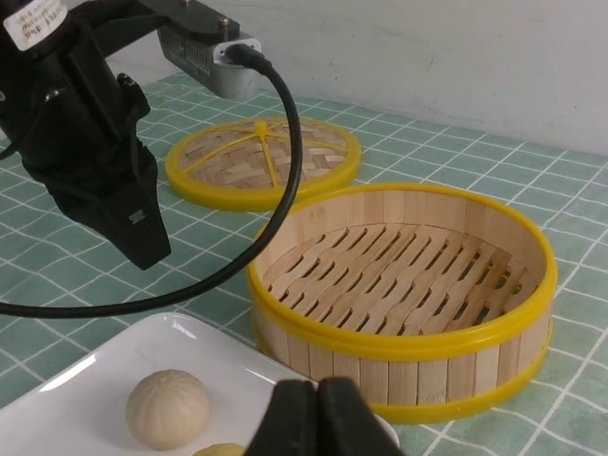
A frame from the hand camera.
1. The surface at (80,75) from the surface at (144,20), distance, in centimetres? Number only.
4.4
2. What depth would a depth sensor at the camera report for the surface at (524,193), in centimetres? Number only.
75.4
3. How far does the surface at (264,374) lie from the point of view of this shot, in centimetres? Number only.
50.1
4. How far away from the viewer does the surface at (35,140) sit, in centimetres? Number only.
34.5
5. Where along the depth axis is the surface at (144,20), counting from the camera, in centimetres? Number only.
34.9
